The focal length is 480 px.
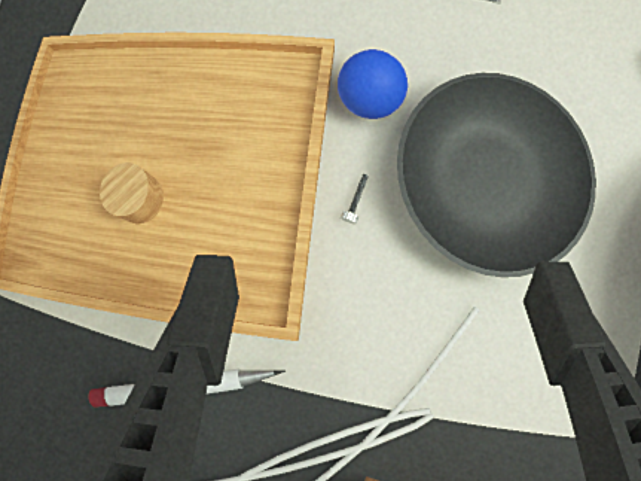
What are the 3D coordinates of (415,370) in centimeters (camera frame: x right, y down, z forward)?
(5.2, 7.2, 25.8)

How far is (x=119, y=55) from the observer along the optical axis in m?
0.291

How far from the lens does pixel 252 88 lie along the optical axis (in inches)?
11.11

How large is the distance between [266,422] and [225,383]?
0.034m

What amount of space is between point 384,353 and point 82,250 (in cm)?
19.0

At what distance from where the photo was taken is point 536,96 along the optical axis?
0.831 ft

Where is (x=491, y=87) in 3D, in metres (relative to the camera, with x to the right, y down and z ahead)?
(0.099, -0.088, 0.258)

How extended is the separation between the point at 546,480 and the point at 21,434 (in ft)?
1.098

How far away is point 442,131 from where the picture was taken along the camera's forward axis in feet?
0.879

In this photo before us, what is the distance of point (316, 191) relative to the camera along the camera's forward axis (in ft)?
0.890

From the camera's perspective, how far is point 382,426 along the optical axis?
25.1 cm

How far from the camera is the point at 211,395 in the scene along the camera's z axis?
0.859ft

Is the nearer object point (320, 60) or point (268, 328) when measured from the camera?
point (268, 328)

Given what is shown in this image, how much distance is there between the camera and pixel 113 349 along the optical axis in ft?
0.879

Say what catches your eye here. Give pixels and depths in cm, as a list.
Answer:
- cylinder (131, 194): 25.1 cm
- bolt (354, 203): 26.6 cm
- tray (205, 160): 27.7 cm
- bowl (495, 174): 26.7 cm
- marker (229, 383): 25.1 cm
- ball (372, 84): 24.3 cm

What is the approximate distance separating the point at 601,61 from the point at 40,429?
449 millimetres
